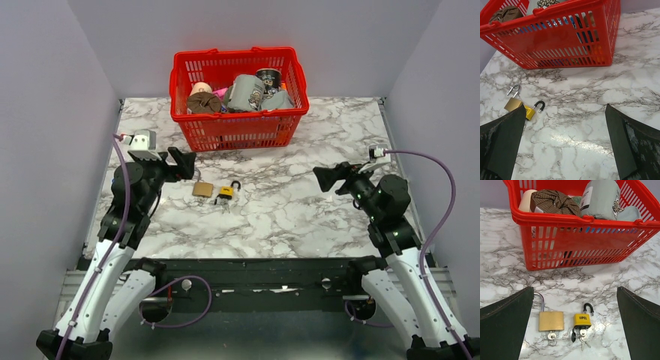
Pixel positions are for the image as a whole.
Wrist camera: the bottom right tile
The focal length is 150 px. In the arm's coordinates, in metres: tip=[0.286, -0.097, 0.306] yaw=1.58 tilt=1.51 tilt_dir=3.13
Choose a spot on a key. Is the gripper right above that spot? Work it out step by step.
Key: pixel (583, 339)
Where the gripper would land: (543, 342)
Error right in the picture ≈ 0.106 m
Error up in the picture ≈ 0.013 m
Picture right, in the arm's axes = (cos(yaw), sin(yaw)) = (cos(1.58), sin(1.58)) = (-0.009, 1.000)
Picture up, in the arm's axes = (-sin(yaw), cos(yaw)) = (-1.000, -0.009)
Move = error right × picture right + error up × picture up = 0.106 × (-0.009, 1.000) + 0.013 × (-1.000, -0.009) = (-0.014, 0.106) m
Goal = tip + move = (0.286, -0.097) + (-0.014, 0.106) = (0.272, 0.009) m
Length of the move = √((-0.014)² + 0.106²) = 0.107 m
Lined up (within 0.02 m)? 0.107 ≥ 0.02, so no
